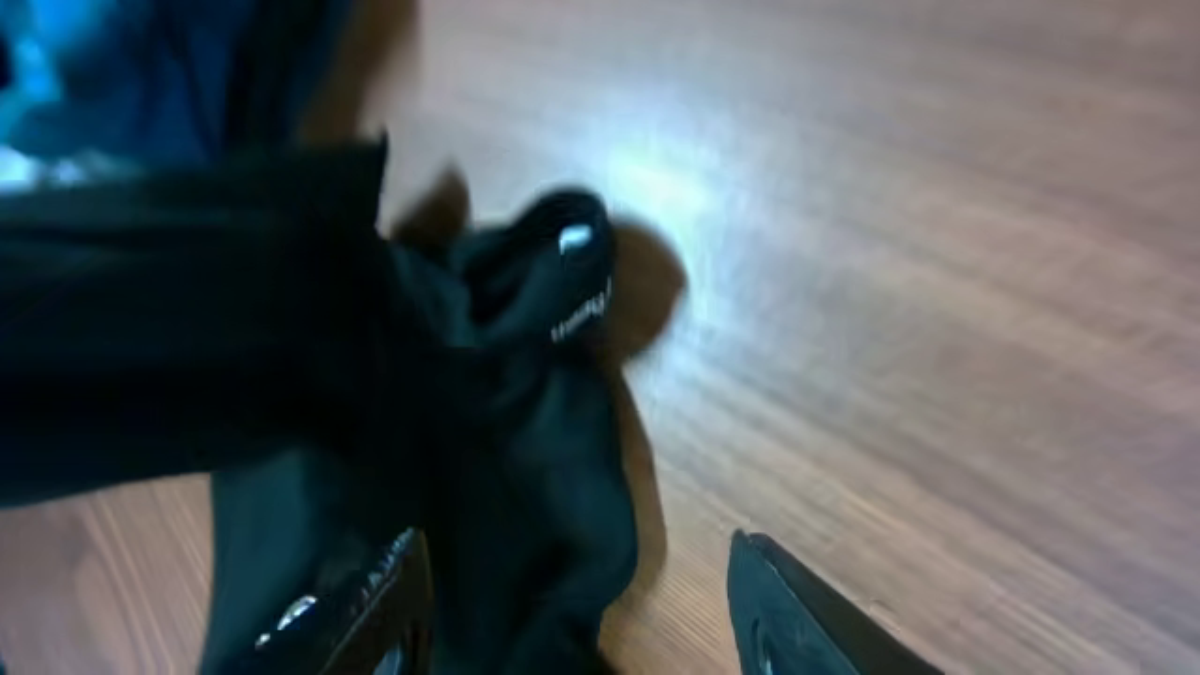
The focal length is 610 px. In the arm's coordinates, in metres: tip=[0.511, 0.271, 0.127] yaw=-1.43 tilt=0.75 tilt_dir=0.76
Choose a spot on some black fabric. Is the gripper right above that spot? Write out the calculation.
Black fabric: pixel (509, 471)
Spot straight below the gripper: (781, 490)
Offset right in the picture: about -0.118 m
Offset up in the picture: about 0.003 m
Picture right, in the arm's axes = (cos(yaw), sin(yaw)) = (cos(-1.43), sin(-1.43)) = (0.140, -0.990)
Picture up, in the arm's axes = (-sin(yaw), cos(yaw)) = (0.990, 0.140)
Move = offset right * picture right + offset up * picture up = -0.118 * (0.140, -0.990) + 0.003 * (0.990, 0.140) = (-0.014, 0.117) m
Goal = tip + move = (0.511, 0.271) + (-0.014, 0.117) = (0.497, 0.388) m
Distance to move = sqrt((-0.014)^2 + 0.117^2) = 0.118 m
Lined up (within 0.02 m)? 0.118 >= 0.02, so no
